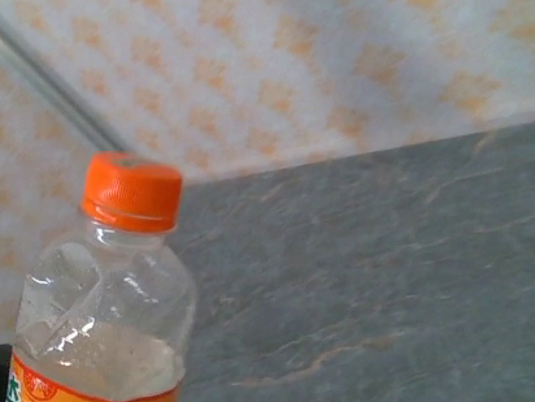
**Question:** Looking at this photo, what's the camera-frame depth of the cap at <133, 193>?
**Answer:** 15.3 cm

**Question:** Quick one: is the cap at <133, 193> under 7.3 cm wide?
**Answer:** yes

